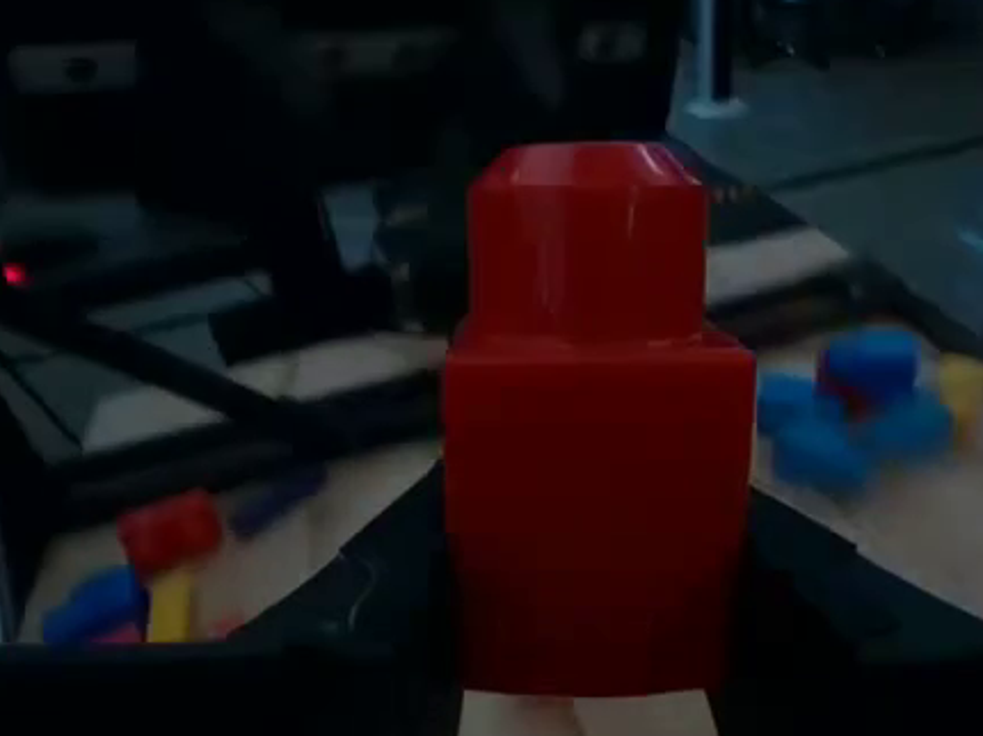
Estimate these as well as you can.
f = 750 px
- More than 2 centimetres wide: is that true of the chunky red block?
Options: Yes | No
- Yes
- In the real world, how long is the chunky red block?
Options: 6.0 centimetres | 11.8 centimetres | 45.3 centimetres | 23.1 centimetres
- 6.0 centimetres
- What distance separates the chunky red block from the camera?
Options: 13.5 centimetres | 7.5 centimetres
- 7.5 centimetres
